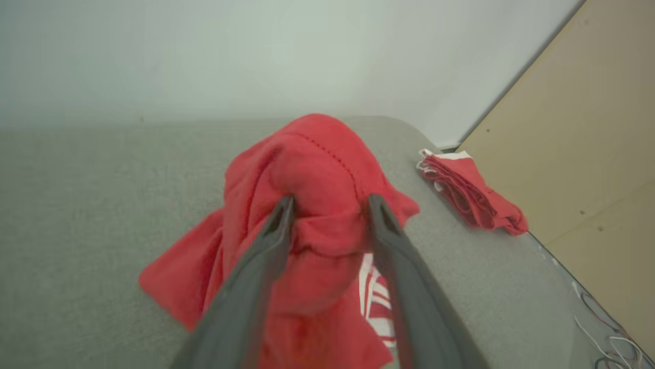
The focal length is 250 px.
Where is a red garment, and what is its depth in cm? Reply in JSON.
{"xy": [487, 211], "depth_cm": 33.5}
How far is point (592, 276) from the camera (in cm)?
91.9
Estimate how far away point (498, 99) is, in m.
1.077
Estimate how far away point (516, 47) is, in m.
0.837
